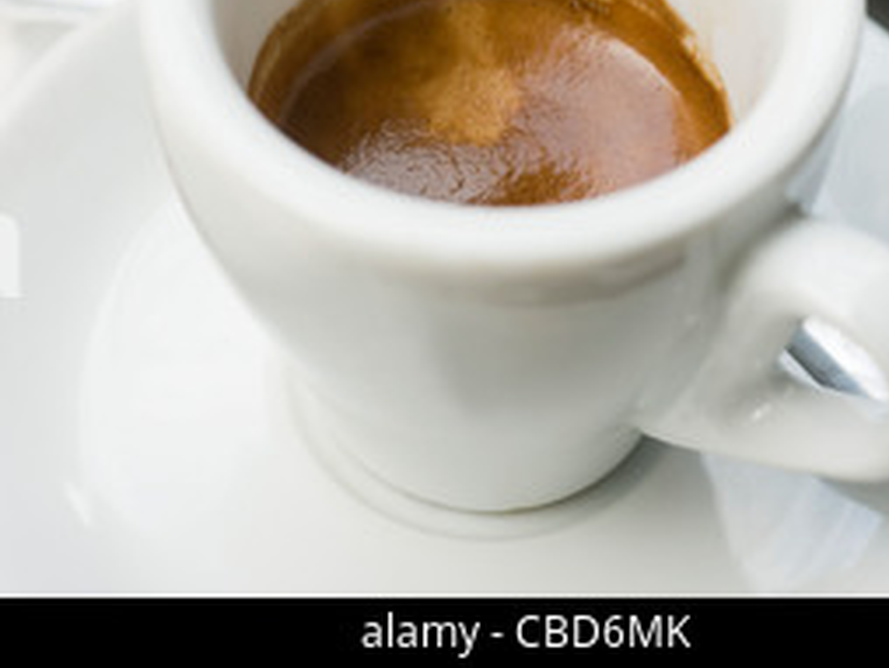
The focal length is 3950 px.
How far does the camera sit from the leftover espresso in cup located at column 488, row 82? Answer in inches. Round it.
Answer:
Roughly 15 inches
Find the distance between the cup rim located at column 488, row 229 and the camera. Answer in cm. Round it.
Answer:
Roughly 33 centimeters
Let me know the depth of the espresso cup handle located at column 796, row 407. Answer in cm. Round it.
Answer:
Roughly 36 centimeters
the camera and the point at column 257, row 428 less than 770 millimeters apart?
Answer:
Yes
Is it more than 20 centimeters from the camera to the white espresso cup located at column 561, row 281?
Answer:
Yes
